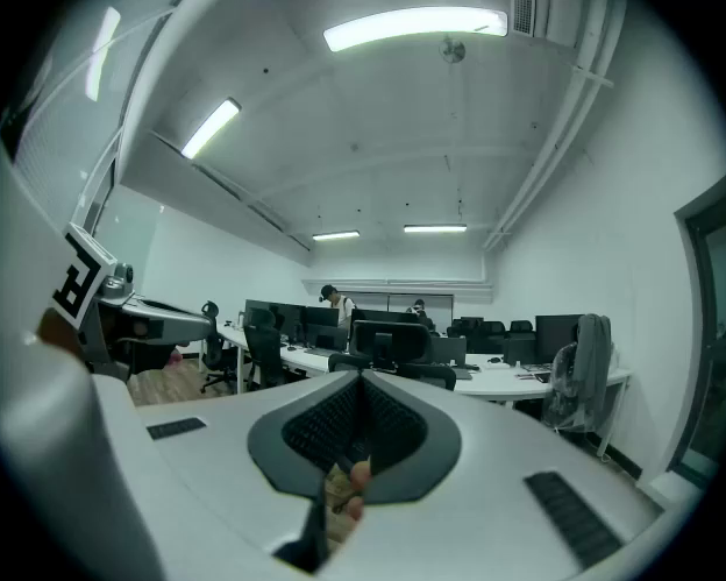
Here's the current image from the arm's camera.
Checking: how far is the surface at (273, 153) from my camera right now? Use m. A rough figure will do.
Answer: 2.3 m
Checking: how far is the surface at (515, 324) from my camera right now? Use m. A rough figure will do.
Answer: 2.2 m
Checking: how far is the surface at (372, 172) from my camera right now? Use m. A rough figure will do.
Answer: 2.7 m
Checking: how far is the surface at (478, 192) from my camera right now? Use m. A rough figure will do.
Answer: 2.7 m
